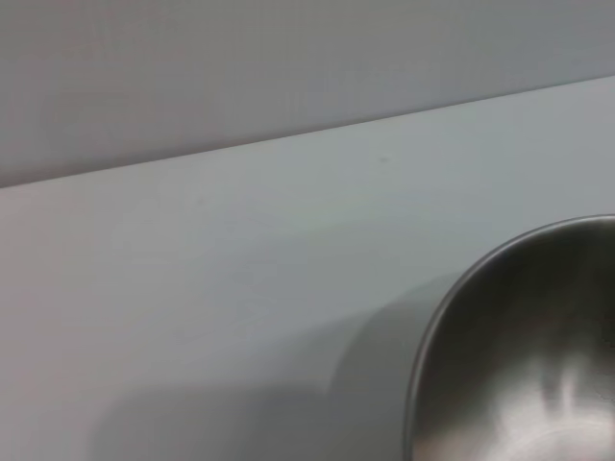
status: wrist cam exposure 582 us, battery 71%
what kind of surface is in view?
A plain white flat surface
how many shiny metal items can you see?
Just one
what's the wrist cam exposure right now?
The wrist cam exposure is 582 us.
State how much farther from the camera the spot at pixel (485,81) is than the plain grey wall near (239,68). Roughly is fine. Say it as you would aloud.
nine centimetres
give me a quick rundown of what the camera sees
A rounded, hollow metal object, like a bowl or cup, is partly in view at the lower right. It's on a plain white surface, with soft shadows to its left. A pale grey wall or panel runs across the top.
